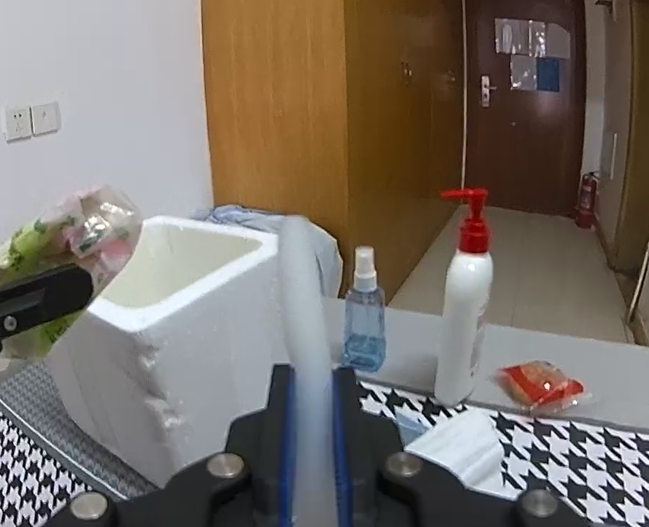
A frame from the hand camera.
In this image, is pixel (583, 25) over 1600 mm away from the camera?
yes
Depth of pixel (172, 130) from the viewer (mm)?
1483 mm
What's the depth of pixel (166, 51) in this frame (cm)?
137.2 cm
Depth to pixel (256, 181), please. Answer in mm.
1646 mm
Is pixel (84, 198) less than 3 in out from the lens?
no
